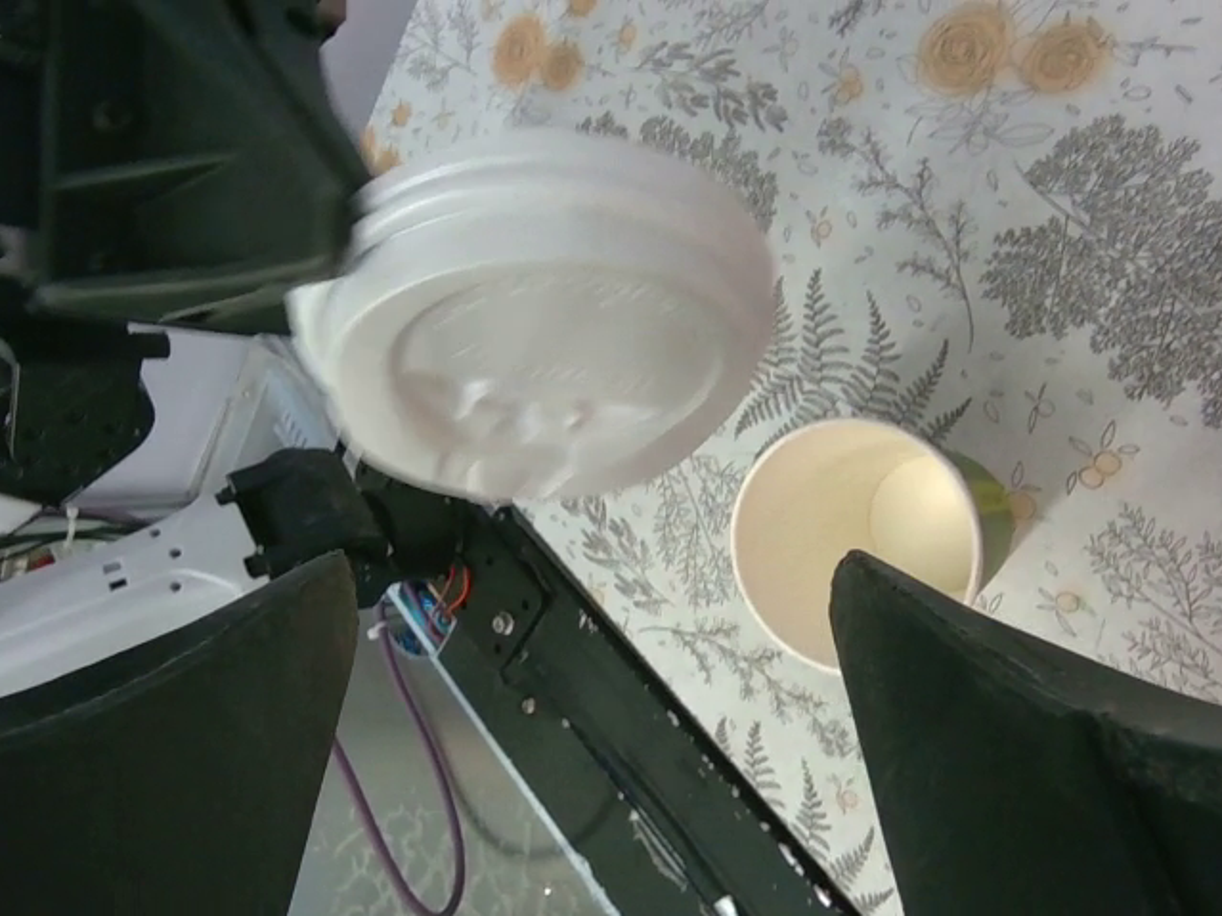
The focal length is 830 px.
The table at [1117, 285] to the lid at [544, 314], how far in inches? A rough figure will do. 11in
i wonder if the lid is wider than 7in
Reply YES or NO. NO
